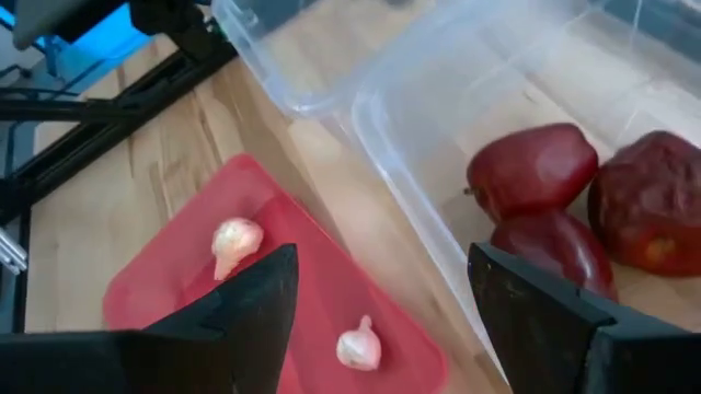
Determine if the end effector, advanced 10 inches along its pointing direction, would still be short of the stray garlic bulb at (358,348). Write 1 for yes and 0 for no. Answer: 0
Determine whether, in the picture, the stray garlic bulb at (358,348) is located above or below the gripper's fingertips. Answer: The stray garlic bulb at (358,348) appears below the gripper's fingertips in the picture.
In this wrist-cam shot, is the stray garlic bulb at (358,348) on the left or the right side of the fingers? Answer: The answer is left.
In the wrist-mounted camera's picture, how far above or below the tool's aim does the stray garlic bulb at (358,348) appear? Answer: Target offset 5.6 inches down.
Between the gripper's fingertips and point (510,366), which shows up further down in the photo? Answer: In the photo, point (510,366) appears further down.
